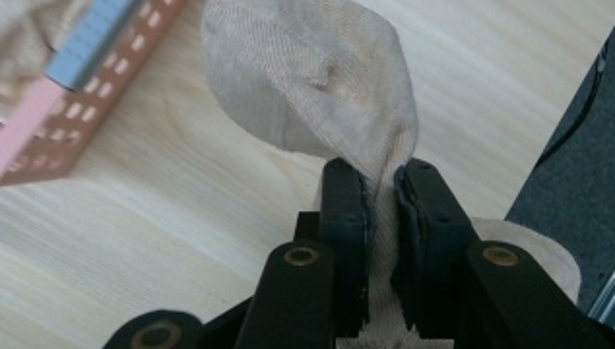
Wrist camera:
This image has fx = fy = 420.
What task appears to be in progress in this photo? Handling a sock with a gripper
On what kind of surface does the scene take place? A light wood-grain tabletop
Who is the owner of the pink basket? The photo does not show who owns the basket, so I cannot tell.
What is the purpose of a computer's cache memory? Cache memory stores frequently used data so that the processor can access it more quickly.
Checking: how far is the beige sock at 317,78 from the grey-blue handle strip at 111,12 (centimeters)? 10.2 centimeters
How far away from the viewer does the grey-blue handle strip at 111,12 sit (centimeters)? 16.6 centimeters
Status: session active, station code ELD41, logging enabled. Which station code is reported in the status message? The reported station code is ELD41.
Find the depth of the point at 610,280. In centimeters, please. 97.9 centimeters
